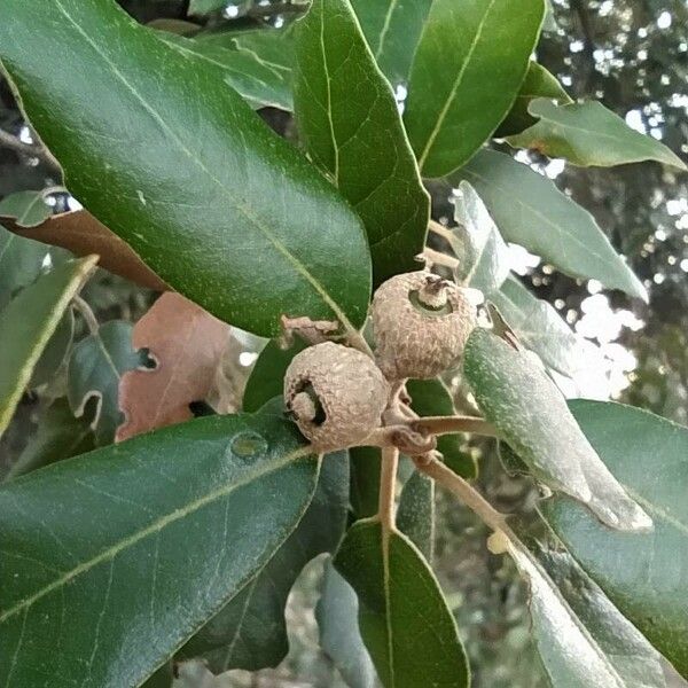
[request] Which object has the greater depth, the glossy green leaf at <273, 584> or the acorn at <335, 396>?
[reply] the glossy green leaf
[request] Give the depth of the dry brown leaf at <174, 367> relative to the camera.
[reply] 0.222 m
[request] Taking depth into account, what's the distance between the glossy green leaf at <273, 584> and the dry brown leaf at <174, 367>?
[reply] 0.037 m
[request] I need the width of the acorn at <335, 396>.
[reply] 0.012 m
